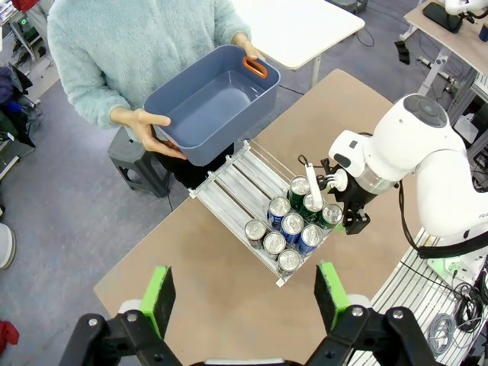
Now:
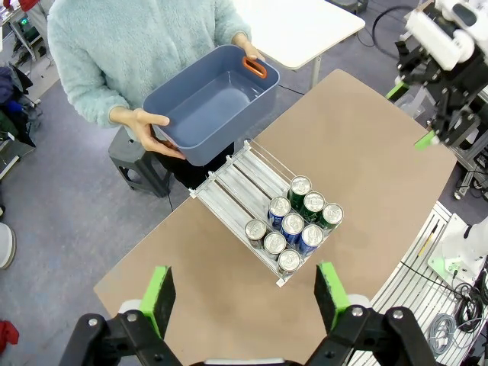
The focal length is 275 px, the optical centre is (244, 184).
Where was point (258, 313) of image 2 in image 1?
[258, 312]
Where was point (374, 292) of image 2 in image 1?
[374, 292]
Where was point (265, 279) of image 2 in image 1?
[265, 279]
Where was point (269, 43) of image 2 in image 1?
[269, 43]
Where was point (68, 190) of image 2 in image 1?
[68, 190]
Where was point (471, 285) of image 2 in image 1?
[471, 285]
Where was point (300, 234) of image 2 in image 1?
[299, 234]
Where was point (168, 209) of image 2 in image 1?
[168, 209]
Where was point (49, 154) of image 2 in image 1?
[49, 154]
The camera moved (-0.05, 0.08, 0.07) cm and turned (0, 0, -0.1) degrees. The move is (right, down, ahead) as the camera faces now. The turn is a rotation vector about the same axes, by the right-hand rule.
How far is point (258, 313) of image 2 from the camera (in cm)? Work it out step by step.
In image 1: (258, 312)
Lens distortion: too large to triangulate
Depth ≈ 67.4 cm
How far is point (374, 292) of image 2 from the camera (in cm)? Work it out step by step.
In image 1: (374, 292)
Lens distortion: too large to triangulate
Depth ≈ 66.6 cm
